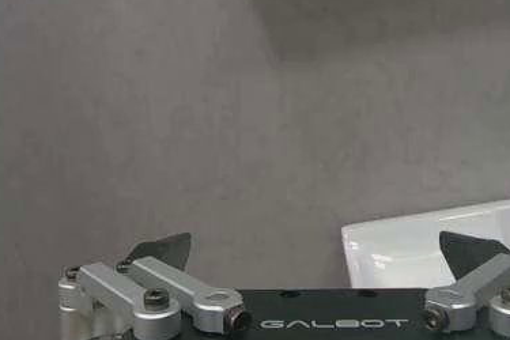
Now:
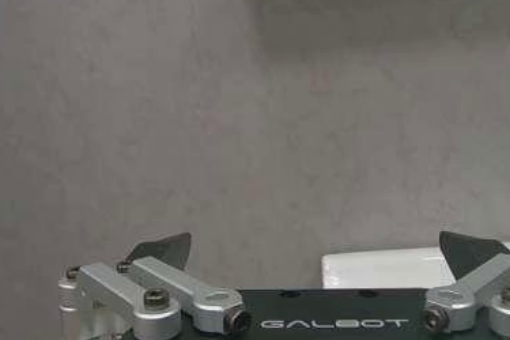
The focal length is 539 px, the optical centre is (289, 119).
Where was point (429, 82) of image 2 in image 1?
[420, 77]
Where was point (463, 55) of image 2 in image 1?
[450, 48]
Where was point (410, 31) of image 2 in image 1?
[397, 31]
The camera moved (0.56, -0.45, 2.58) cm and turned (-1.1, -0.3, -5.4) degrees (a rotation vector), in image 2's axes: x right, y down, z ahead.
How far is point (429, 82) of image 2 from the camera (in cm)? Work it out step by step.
Same point in image 1: (420, 77)
Lens distortion: small
Corrected for the turn = (420, 77) rotated by (1.1, 0.3, 5.4) degrees = (427, 79)
Shift in y = 79 - 82 = -3 px, too small to triangulate
Depth ≈ 65.1 cm
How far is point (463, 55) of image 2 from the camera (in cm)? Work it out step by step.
Same point in image 1: (450, 48)
Lens distortion: small
Corrected for the turn = (450, 48) rotated by (1.1, 0.3, 5.4) degrees = (460, 53)
Shift in x = 460 - 463 = -3 px, too small to triangulate
Depth ≈ 64.2 cm
